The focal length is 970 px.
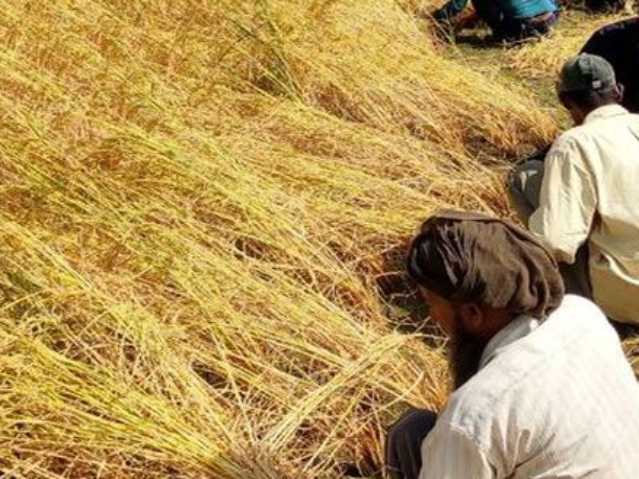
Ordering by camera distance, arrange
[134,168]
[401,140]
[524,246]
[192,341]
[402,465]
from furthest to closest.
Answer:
[401,140] → [134,168] → [192,341] → [402,465] → [524,246]

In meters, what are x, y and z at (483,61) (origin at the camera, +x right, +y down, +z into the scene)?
(1.05, -1.13, 6.03)

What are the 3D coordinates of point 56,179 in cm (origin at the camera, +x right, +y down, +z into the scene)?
(-80, -19, 313)

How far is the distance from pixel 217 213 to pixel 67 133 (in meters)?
0.72

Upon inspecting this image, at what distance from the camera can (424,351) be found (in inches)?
109

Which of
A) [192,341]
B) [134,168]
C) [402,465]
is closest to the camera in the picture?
[402,465]

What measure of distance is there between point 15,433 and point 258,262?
0.94m

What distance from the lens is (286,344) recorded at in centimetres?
266

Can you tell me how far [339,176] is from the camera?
3.59 m

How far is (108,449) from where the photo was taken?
2.16 metres

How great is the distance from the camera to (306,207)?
3.34 meters

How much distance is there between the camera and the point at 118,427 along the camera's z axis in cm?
217

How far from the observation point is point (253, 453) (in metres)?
2.24

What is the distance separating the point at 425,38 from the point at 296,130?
2.14m

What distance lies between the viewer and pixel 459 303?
5.63 ft

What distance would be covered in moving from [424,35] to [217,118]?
8.09ft

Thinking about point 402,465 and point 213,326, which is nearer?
point 402,465

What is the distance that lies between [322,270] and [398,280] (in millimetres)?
347

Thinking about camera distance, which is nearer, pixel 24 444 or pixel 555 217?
pixel 24 444

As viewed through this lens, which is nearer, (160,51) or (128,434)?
(128,434)

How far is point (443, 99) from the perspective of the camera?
4.63 metres

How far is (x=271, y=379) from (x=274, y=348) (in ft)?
0.38

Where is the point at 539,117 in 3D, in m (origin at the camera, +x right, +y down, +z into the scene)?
(1.08, -0.60, 4.61)
